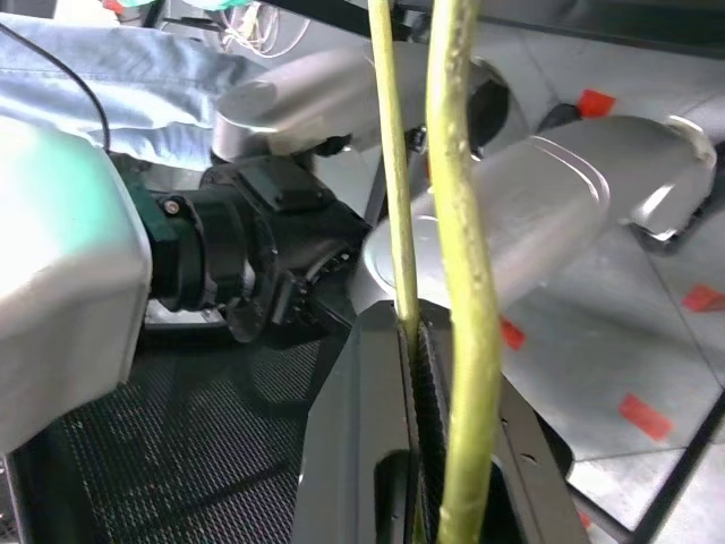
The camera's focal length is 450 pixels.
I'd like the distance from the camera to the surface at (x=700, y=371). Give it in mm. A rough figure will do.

654

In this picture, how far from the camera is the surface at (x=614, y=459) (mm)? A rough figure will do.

759

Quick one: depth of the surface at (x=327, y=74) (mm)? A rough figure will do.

354

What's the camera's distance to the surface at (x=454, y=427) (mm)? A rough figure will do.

60

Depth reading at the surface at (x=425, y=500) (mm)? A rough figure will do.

65

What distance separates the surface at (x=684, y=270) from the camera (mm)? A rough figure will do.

645

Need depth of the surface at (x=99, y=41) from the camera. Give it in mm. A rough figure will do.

848

